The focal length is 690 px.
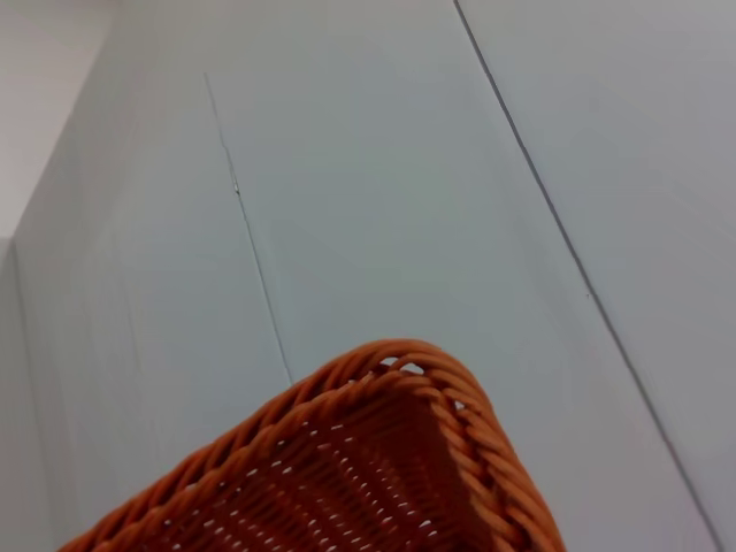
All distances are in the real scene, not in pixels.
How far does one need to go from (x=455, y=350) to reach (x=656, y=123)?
0.247m

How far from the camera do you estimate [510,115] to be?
1.941 ft

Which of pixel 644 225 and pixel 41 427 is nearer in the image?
pixel 644 225

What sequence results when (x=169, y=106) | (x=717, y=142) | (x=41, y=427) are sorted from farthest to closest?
(x=41, y=427) → (x=169, y=106) → (x=717, y=142)

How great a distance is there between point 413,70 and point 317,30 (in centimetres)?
17.5

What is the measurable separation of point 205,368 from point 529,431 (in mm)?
505

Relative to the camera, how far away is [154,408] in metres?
1.022

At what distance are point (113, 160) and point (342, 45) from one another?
1.987 ft

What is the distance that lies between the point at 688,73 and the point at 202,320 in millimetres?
668

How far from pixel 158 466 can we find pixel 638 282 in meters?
0.755

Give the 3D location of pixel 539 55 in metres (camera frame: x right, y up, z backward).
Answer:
(0.135, 0.182, -0.576)

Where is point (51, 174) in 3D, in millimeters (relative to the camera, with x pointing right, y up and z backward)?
(-669, 213, -1449)

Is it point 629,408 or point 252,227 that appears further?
point 252,227

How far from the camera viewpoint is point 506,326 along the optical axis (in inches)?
22.91

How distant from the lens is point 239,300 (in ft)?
2.872

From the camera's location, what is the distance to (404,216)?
0.674 meters

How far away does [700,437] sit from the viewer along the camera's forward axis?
46.8cm

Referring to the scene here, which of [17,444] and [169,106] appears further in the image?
[17,444]

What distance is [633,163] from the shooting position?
51.1 cm

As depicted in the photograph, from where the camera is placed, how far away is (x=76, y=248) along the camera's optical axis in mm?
1300

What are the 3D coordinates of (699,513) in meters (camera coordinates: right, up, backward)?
(0.215, -0.157, -0.467)

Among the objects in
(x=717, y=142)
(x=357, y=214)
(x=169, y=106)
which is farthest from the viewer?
(x=169, y=106)

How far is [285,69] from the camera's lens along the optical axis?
836 millimetres
